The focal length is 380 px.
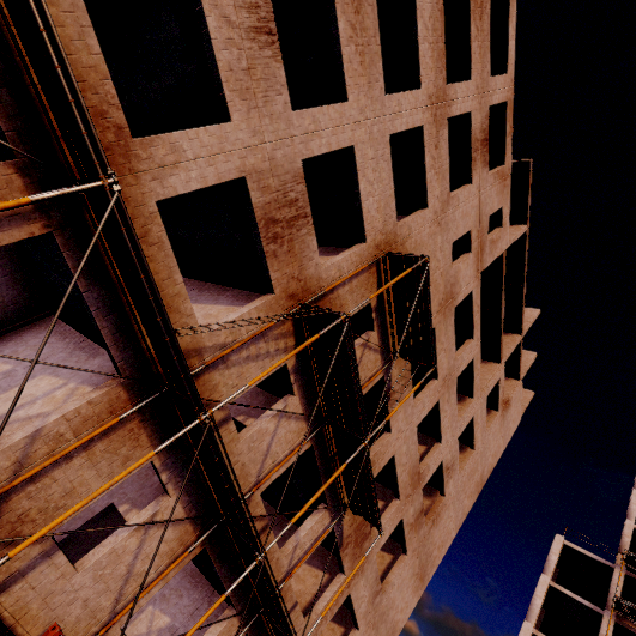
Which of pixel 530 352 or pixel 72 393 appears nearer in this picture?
pixel 72 393

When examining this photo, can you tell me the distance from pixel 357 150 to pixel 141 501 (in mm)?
11384

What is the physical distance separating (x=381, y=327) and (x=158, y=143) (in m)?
9.22

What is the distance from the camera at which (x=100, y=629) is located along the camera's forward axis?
782 centimetres

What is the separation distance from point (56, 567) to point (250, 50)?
1079 cm

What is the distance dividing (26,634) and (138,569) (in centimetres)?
198

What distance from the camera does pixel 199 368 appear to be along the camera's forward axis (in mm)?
8141

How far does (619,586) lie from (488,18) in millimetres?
37982

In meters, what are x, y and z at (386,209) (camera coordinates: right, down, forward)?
(2.23, -3.57, 12.57)

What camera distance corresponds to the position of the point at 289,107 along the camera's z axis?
8935mm

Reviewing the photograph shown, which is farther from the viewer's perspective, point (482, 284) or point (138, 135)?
point (482, 284)

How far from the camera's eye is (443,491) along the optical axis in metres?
21.5

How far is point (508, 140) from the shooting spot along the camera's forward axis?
19146 mm

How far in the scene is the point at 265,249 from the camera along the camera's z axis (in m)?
9.18

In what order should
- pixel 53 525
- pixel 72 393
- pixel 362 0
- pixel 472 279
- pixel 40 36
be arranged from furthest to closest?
pixel 472 279
pixel 362 0
pixel 72 393
pixel 53 525
pixel 40 36

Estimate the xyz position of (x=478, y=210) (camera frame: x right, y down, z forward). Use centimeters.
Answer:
(746, -502, 1799)

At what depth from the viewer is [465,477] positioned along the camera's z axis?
23650 millimetres

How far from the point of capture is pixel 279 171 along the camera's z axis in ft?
29.8

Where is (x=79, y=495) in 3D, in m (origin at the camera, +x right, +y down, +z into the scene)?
(-4.42, 3.29, 7.02)

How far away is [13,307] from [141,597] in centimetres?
966

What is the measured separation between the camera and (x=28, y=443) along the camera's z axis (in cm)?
625

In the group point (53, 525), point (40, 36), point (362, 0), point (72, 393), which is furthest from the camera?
point (362, 0)

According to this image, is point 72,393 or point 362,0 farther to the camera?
point 362,0
